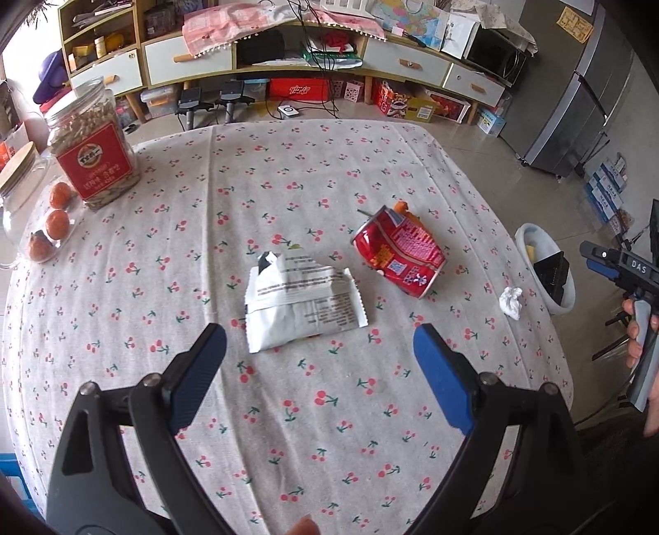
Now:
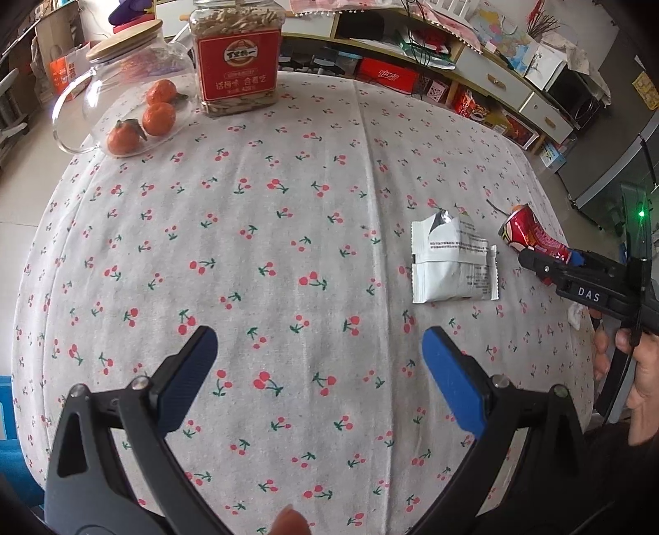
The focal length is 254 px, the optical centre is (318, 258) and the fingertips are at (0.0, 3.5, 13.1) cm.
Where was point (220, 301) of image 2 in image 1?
[106, 372]
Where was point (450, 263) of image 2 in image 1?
[277, 307]
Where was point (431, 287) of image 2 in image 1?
[262, 336]
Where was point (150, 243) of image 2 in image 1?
[64, 333]
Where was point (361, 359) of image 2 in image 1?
[203, 408]
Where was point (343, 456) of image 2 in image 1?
[211, 488]
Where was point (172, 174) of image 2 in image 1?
[70, 274]
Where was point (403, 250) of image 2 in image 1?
[236, 302]
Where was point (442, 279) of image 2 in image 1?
[271, 325]
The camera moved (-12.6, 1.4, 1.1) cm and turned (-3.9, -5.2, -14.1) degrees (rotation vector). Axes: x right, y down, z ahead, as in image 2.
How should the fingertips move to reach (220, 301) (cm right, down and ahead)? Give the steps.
In image 1: (106, 372)
Lens distortion: too large to triangulate
Estimated depth ≈ 15.9 cm
Right of the camera ≈ -6.6 cm
Down from the camera ≈ 2.9 cm
Offset = (right, down, depth) − fingertips = (-6.6, 2.9, 15.9) − (0.0, 3.5, 13.1) = (-6.6, -0.6, 2.8) cm
Between the fingers? no
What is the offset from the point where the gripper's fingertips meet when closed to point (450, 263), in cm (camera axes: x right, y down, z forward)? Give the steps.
In image 1: (277, 307)
Lens distortion: too large to triangulate
Estimated depth ≈ 18.4 cm
Right of the camera ≈ 10.5 cm
Down from the camera ≈ 0.3 cm
Offset = (right, down, depth) − fingertips = (10.5, 0.3, 18.4) − (0.0, 3.5, 13.1) = (10.5, -3.2, 5.3) cm
Between the fingers? no
